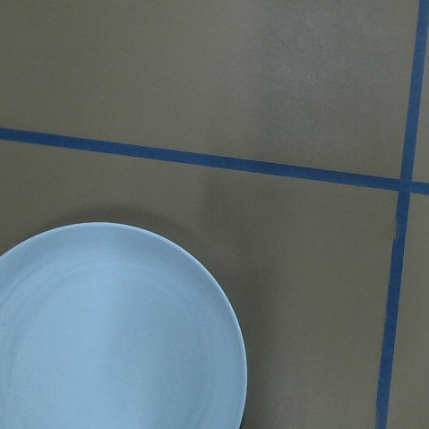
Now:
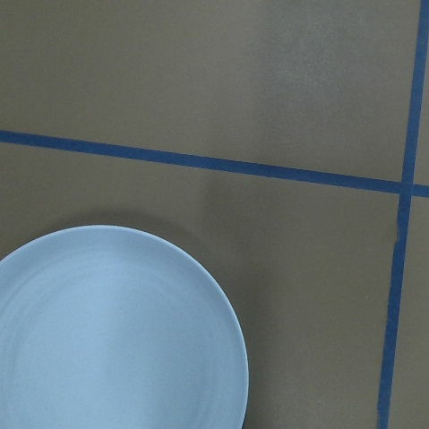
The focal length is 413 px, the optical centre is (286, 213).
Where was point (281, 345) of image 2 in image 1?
[280, 342]
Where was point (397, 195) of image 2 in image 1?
[396, 192]
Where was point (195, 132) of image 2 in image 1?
[194, 129]
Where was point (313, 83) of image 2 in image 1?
[312, 80]
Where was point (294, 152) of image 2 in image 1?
[293, 150]
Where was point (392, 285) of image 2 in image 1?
[391, 282]
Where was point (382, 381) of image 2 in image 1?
[382, 379]
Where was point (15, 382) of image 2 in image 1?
[14, 380]
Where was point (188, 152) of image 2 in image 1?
[187, 150]
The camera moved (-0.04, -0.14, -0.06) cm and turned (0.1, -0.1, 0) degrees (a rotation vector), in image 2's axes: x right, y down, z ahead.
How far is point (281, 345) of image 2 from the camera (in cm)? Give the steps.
In image 1: (280, 342)
Lens distortion: small
Without the rotation = (280, 342) rotated by (-0.1, 0.1, 0) degrees = (281, 343)
Shift in y = 343 - 345 = -2 px, too small to triangulate
Estimated depth ≈ 33.9 cm
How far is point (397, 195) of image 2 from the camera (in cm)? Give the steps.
In image 1: (396, 192)
Lens distortion: small
Without the rotation = (396, 192) rotated by (-0.1, 0.1, 0) degrees = (397, 193)
Shift in y = 193 - 195 = -2 px, too small to triangulate
Estimated depth ≈ 35.2 cm
